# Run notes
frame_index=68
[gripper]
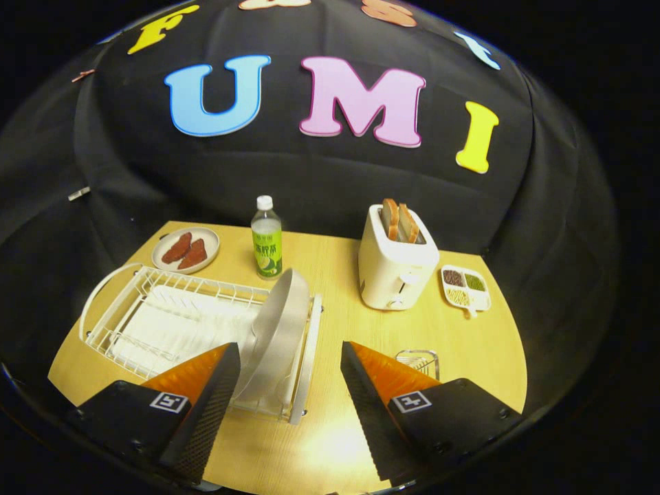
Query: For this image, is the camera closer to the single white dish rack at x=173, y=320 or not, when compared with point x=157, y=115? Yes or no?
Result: Yes
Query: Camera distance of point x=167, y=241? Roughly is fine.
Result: About 52 cm
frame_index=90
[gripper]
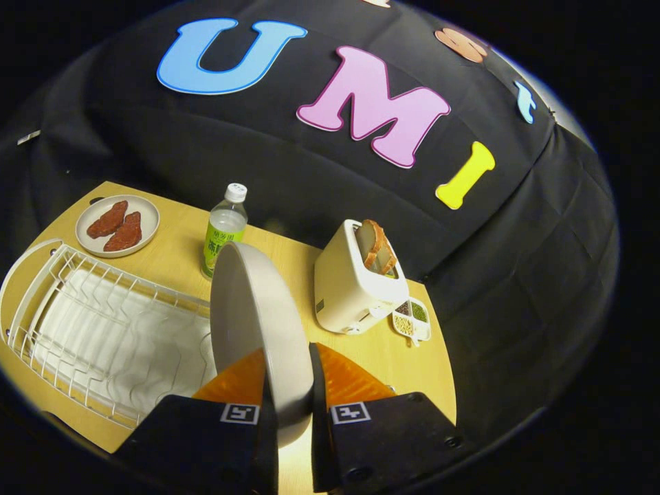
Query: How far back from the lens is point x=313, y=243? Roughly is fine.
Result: About 72 cm
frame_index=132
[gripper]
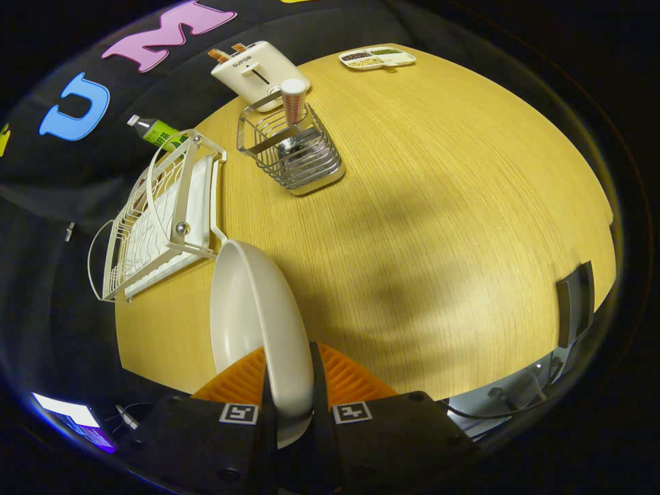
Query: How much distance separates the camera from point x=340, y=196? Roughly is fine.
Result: About 23 cm
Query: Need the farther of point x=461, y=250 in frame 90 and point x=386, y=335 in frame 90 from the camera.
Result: Point x=461, y=250 in frame 90
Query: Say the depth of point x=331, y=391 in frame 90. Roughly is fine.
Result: About 8 cm
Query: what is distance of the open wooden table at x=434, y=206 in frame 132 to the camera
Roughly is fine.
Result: About 18 cm
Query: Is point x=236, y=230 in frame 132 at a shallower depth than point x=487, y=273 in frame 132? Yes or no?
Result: No
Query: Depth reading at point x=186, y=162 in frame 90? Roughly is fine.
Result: About 45 cm
